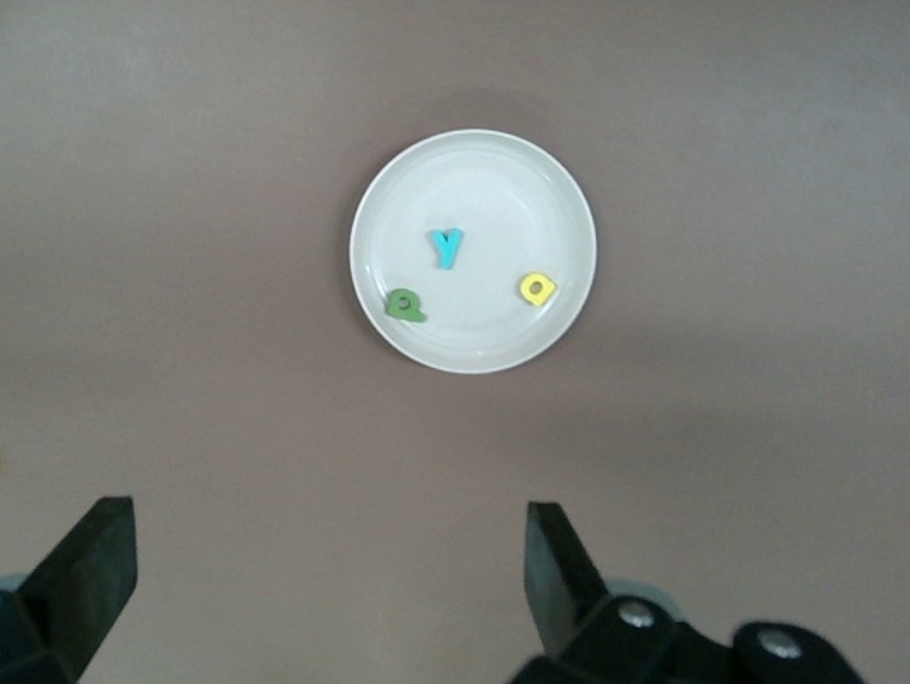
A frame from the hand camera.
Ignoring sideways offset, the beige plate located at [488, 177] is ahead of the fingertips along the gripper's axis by 393 millimeters.
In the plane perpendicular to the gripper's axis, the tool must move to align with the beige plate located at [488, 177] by 103 millimeters right and 94 millimeters up.
